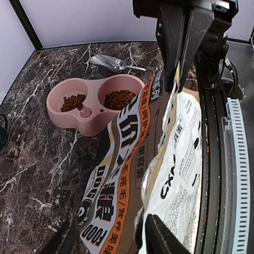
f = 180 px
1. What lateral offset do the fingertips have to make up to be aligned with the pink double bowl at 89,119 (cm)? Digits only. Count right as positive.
-5
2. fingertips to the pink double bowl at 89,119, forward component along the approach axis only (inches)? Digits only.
14
